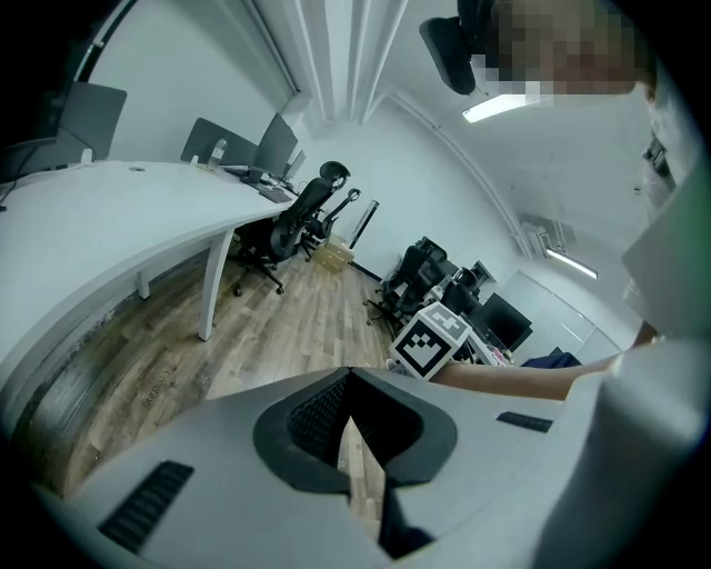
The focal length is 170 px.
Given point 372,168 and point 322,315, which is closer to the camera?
point 322,315

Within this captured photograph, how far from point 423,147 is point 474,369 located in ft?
10.983

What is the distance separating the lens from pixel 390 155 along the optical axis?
230.4cm

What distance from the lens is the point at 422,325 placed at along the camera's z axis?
0.188 m

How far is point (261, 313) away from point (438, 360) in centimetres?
127.4

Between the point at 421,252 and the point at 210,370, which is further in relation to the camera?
the point at 421,252

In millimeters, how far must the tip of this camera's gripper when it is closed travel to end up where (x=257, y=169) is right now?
1100

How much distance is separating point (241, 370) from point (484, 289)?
206.68 inches

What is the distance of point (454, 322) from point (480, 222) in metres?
3.937

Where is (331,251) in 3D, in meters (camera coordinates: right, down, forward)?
(-0.318, -0.493, 2.463)

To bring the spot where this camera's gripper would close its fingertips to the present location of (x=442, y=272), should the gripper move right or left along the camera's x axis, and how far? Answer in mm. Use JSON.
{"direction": "right", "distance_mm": 878}

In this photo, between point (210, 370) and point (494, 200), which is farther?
point (494, 200)

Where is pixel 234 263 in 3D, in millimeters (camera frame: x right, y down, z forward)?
(-1102, -194, 1375)

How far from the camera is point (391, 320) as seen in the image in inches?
87.45

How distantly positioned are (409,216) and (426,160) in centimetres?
102.9

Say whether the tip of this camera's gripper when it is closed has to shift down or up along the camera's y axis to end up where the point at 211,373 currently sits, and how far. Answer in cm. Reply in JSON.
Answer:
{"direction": "down", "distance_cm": 40.3}

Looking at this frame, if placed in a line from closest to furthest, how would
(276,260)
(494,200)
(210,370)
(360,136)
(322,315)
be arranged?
(210,370), (276,260), (322,315), (360,136), (494,200)

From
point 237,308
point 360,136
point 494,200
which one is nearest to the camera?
point 237,308

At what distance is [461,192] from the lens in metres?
2.609

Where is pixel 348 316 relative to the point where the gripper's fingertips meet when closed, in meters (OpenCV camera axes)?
(-0.060, 0.299, 1.738)

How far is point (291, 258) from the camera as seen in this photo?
2120mm

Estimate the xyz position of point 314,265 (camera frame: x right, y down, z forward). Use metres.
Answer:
(-0.550, -0.285, 2.384)

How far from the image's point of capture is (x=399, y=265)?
127.15 inches

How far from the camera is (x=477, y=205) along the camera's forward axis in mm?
2715

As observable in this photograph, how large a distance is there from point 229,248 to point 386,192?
2456mm

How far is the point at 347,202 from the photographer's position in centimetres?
203.8

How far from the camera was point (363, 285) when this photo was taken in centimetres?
287.7
